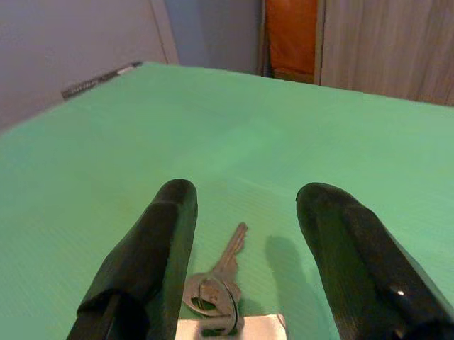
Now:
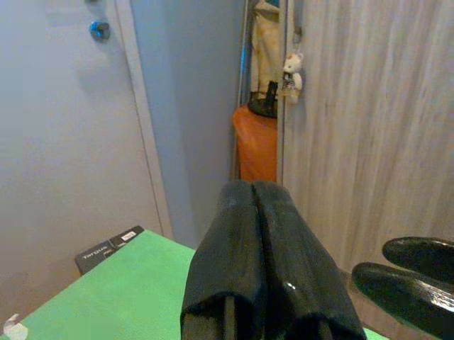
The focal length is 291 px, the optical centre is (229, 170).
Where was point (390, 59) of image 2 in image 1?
out of view
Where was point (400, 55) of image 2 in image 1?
out of view
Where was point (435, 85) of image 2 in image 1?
out of view
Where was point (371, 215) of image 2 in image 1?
out of view
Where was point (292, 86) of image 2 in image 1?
out of view
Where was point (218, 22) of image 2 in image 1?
out of view
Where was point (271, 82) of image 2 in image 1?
out of view
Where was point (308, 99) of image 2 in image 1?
out of view
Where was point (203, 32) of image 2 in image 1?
out of view
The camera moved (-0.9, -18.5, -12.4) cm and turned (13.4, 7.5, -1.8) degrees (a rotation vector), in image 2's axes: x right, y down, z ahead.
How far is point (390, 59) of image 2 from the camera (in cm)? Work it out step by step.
Same point in image 1: out of view, so can't triangulate
Depth ≈ 59.1 cm
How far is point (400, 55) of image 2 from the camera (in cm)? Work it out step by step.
Same point in image 1: out of view, so can't triangulate
Depth ≈ 57.6 cm
